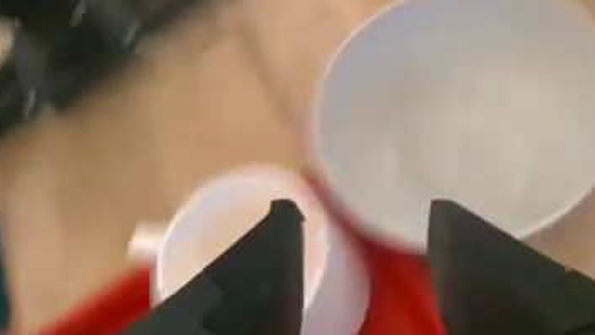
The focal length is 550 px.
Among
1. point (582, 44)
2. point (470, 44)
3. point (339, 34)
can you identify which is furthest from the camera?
point (339, 34)

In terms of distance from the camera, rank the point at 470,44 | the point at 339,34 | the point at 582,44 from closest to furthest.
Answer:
the point at 582,44
the point at 470,44
the point at 339,34

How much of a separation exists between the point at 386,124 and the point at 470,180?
0.06 meters

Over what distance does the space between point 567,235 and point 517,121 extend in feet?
0.22

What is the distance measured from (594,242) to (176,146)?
28.6 cm

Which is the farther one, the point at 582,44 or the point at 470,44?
the point at 470,44

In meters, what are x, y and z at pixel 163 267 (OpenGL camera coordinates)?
(-0.064, -0.048, -0.270)

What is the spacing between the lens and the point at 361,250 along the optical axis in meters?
0.31

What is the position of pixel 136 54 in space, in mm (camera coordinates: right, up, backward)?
(-140, 99, -477)

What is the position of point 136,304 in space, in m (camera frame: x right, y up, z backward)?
(-0.104, -0.089, -0.365)

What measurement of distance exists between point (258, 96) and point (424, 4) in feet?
0.49

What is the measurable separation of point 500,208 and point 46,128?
0.38 m

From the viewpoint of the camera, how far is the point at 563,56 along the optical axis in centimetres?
26.0

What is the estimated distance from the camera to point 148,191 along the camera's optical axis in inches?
16.02

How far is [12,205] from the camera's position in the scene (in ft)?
1.50

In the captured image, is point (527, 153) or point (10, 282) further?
point (10, 282)

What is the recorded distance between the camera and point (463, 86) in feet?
1.04

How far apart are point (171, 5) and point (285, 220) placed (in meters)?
0.42

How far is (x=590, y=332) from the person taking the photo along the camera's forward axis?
5.9cm

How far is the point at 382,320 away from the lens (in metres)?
0.30

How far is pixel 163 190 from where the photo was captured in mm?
402

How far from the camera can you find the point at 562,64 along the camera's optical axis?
0.26 metres
